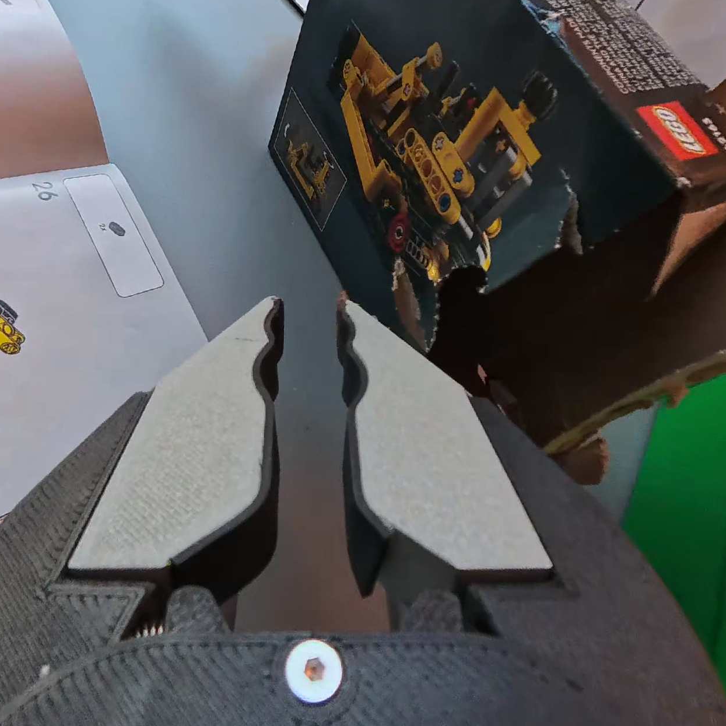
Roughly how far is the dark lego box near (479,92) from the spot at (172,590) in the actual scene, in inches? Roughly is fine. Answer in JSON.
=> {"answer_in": 5}
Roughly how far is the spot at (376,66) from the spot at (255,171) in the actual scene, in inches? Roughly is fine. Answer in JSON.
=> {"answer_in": 3}
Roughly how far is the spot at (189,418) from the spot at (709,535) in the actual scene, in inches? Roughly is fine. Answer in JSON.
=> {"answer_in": 7}
